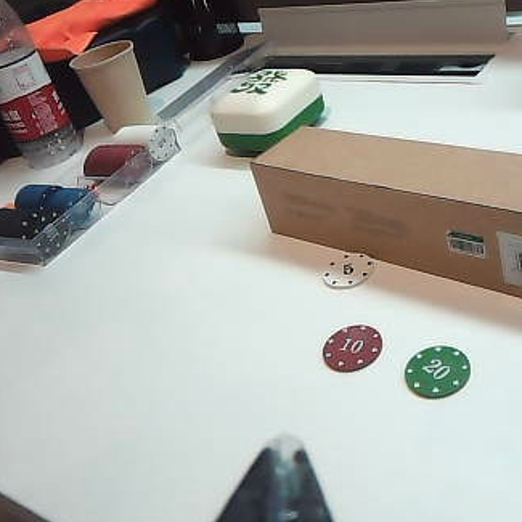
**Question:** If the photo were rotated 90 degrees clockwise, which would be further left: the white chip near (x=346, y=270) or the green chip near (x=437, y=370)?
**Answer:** the green chip

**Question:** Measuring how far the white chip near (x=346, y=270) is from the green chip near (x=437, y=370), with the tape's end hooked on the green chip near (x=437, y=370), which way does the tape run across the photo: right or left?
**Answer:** left

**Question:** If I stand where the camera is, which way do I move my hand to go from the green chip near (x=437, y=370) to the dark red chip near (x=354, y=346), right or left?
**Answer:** left

